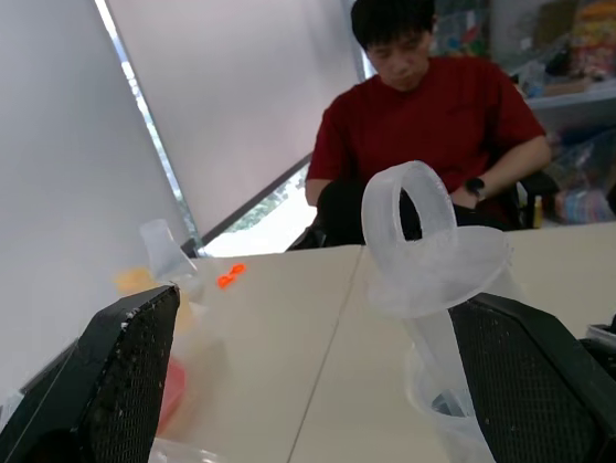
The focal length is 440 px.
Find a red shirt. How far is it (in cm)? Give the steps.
Location: (465, 116)
Edge pixels: (325, 112), (544, 132)
Size in pixels = √((544 - 325)² + (132 - 112)²) = 220 px
True size ≈ 56.4 cm
Distance from the camera = focal length × true size / size in pixels = 440 × 56.4 / 220 = 112.8 cm
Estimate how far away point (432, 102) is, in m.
1.091
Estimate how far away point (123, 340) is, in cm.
7.0
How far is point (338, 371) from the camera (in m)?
0.489
